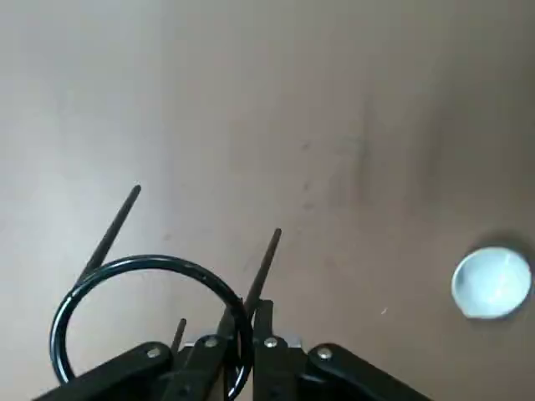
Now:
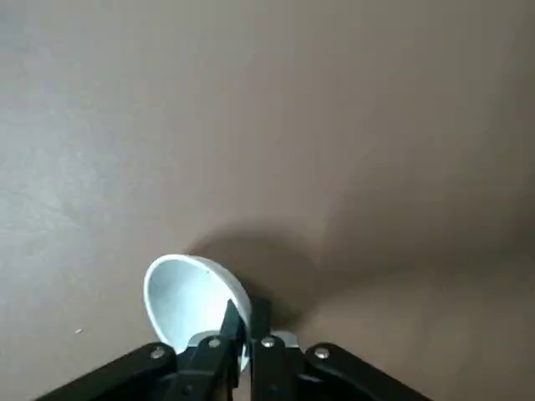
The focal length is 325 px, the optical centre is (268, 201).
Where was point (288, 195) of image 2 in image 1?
[520, 206]
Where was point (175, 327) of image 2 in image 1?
[462, 285]
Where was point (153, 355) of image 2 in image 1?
on the gripper
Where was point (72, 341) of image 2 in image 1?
[388, 307]
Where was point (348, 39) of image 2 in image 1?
out of view
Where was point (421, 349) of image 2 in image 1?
out of view
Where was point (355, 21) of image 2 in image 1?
out of view
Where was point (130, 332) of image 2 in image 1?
[426, 295]
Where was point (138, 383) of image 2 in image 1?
on the gripper
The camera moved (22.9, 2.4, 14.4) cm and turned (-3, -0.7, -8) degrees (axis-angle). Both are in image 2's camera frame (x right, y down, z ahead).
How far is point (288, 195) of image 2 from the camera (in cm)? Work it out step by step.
In image 1: (520, 206)
Lens distortion: small
Corrected for the turn = (520, 206) rotated by (3, 0.7, 8) degrees = (524, 225)
Shift in x = 524 - 288 = 236 px
Pixels from centre = 524 - 268 = 256 px
Depth = (focal length * move right - pixels from centre * move ahead) / shift = (325 * 22.9 - 256 * 14.4) / 236 = (7442.5 - 3686.4) / 236 = 3756.1 / 236 = 15.9 cm
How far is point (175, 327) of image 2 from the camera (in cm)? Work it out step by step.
In image 1: (462, 285)
Lens distortion: small
Corrected for the turn = (462, 285) rotated by (3, 0.7, 8) degrees = (452, 294)
Shift in x = 452 - 175 = 277 px
Pixels from centre = 452 - 268 = 184 px
Depth = (focal length * move right - pixels from centre * move ahead) / shift = (325 * 22.9 - 184 * 14.4) / 277 = (7442.5 - 2649.6) / 277 = 4792.9 / 277 = 17.3 cm
